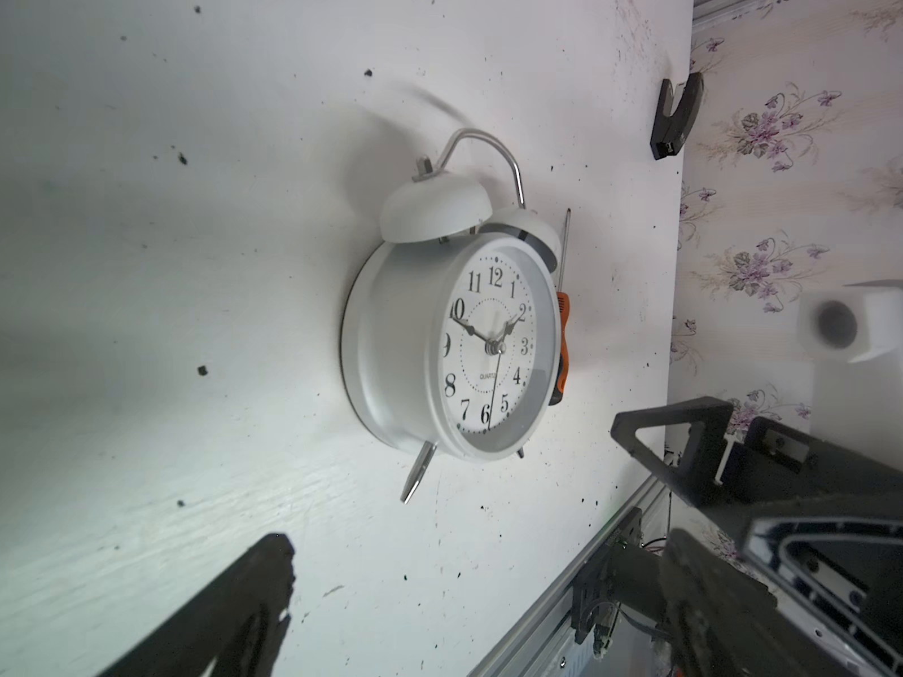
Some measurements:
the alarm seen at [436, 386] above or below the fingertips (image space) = above
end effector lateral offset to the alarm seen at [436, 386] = left 1.6 centimeters
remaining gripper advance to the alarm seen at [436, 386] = 6.1 centimeters
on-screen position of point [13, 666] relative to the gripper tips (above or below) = below
